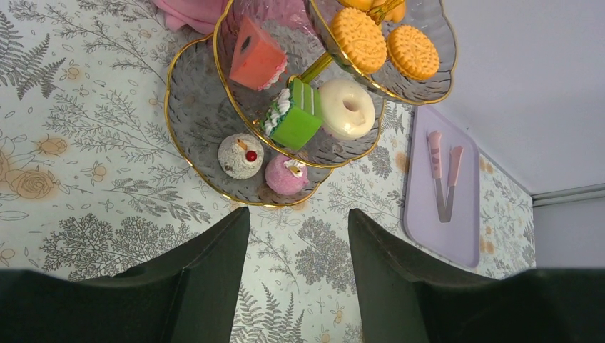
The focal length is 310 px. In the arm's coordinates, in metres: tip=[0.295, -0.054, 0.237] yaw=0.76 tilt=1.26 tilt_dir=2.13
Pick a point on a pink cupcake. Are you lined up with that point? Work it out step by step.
Pink cupcake: pixel (286, 171)
Where the gripper would land if it went straight down: (189, 249)
Error right in the picture ≈ 0.095 m
Error up in the picture ≈ 0.096 m
Picture right, in the arm's axes = (cos(yaw), sin(yaw)) = (cos(0.76), sin(0.76)) = (0.725, 0.689)
Picture up, in the arm's axes = (-sin(yaw), cos(yaw)) = (-0.689, 0.725)
Move = error right × picture right + error up × picture up = 0.095 × (0.725, 0.689) + 0.096 × (-0.689, 0.725) = (0.003, 0.135) m
New position = tip + move = (0.295, -0.054) + (0.003, 0.135) = (0.298, 0.081) m
Length of the move = √(0.003² + 0.135²) = 0.135 m
Lined up (within 0.02 m)? 0.135 ≥ 0.02, so no
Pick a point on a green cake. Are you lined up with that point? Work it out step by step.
Green cake: pixel (292, 123)
Where the gripper would land if it went straight down: (189, 249)
Error right in the picture ≈ 0.041 m
Error up in the picture ≈ 0.097 m
Picture right, in the arm's axes = (cos(yaw), sin(yaw)) = (cos(0.76), sin(0.76)) = (0.725, 0.689)
Picture up, in the arm's axes = (-sin(yaw), cos(yaw)) = (-0.689, 0.725)
Move = error right × picture right + error up × picture up = 0.041 × (0.725, 0.689) + 0.097 × (-0.689, 0.725) = (-0.037, 0.099) m
New position = tip + move = (0.295, -0.054) + (-0.037, 0.099) = (0.258, 0.045) m
Length of the move = √((-0.037)² + 0.099²) = 0.106 m
Lined up (within 0.02 m)? 0.106 ≥ 0.02, so no
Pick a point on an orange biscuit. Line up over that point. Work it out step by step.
Orange biscuit: pixel (412, 51)
Where the gripper would land if it went straight down: (189, 249)
Error right in the picture ≈ 0.097 m
Error up in the picture ≈ 0.135 m
Picture right, in the arm's axes = (cos(yaw), sin(yaw)) = (cos(0.76), sin(0.76)) = (0.725, 0.689)
Picture up, in the arm's axes = (-sin(yaw), cos(yaw)) = (-0.689, 0.725)
Move = error right × picture right + error up × picture up = 0.097 × (0.725, 0.689) + 0.135 × (-0.689, 0.725) = (-0.023, 0.165) m
New position = tip + move = (0.295, -0.054) + (-0.023, 0.165) = (0.272, 0.111) m
Length of the move = √((-0.023)² + 0.165²) = 0.167 m
Already lined up (within 0.02 m)? 0.167 ≥ 0.02, so no
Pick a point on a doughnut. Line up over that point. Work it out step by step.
Doughnut: pixel (347, 103)
Where the gripper would land if it went straight down: (189, 249)
Error right in the picture ≈ 0.107 m
Error up in the picture ≈ 0.141 m
Picture right, in the arm's axes = (cos(yaw), sin(yaw)) = (cos(0.76), sin(0.76)) = (0.725, 0.689)
Picture up, in the arm's axes = (-sin(yaw), cos(yaw)) = (-0.689, 0.725)
Move = error right × picture right + error up × picture up = 0.107 × (0.725, 0.689) + 0.141 × (-0.689, 0.725) = (-0.020, 0.176) m
New position = tip + move = (0.295, -0.054) + (-0.020, 0.176) = (0.275, 0.122) m
Length of the move = √((-0.020)² + 0.176²) = 0.177 m
Already lined up (within 0.02 m)? 0.177 ≥ 0.02, so no
